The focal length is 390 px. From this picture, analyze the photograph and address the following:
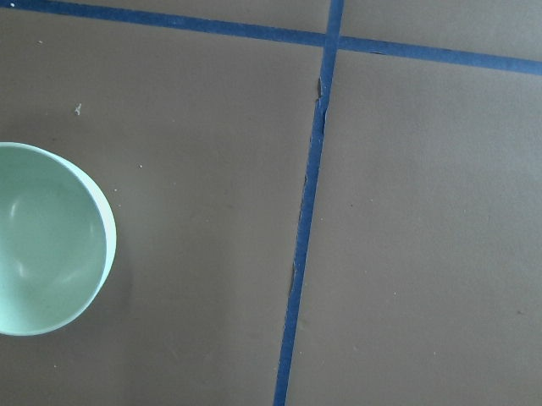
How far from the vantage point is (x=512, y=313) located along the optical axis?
1.040 ft

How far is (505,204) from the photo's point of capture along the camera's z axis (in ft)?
1.008

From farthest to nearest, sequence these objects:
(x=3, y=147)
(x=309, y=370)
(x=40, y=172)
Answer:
(x=309, y=370) > (x=40, y=172) > (x=3, y=147)

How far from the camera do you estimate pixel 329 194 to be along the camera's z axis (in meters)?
0.311

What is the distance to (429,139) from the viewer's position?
30.3 cm

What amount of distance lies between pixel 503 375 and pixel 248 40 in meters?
0.341

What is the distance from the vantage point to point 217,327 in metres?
0.326

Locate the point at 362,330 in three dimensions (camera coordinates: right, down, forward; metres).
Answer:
(0.075, 0.106, 0.322)

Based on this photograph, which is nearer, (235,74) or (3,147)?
(3,147)

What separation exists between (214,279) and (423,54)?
24.0cm

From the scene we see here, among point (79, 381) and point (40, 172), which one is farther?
point (79, 381)

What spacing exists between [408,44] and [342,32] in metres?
0.051

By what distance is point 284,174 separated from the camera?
31.0 cm

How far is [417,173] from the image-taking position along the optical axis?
12.08 inches

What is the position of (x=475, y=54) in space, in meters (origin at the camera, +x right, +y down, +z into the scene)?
(0.154, -0.111, 0.295)

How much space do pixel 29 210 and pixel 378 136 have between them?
0.919ft

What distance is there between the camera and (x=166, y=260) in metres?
0.322

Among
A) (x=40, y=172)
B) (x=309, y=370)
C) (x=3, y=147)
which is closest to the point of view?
(x=3, y=147)

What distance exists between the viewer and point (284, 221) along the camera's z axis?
314mm

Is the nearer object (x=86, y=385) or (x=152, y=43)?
(x=152, y=43)

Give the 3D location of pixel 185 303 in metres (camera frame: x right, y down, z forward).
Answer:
(-0.072, 0.084, 0.325)

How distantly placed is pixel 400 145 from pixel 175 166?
17.7 cm

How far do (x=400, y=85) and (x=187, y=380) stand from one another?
29.6cm
